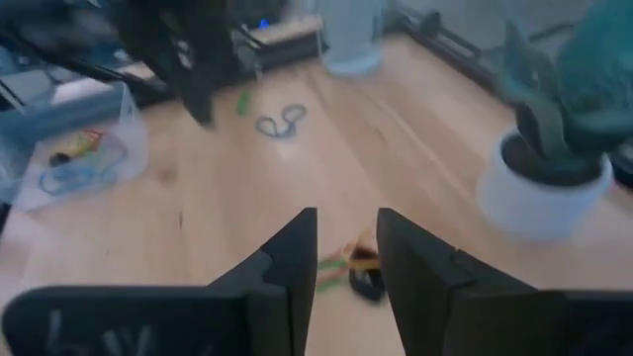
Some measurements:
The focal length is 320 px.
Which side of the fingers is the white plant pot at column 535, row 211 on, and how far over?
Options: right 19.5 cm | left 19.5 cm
right 19.5 cm
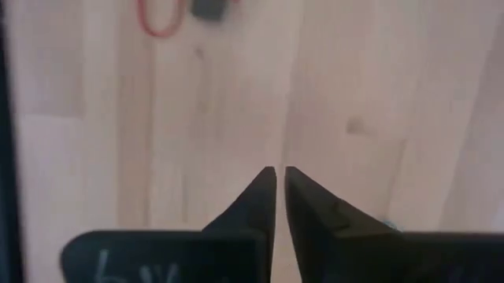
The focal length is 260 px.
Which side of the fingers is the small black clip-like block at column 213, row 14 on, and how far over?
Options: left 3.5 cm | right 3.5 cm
left 3.5 cm
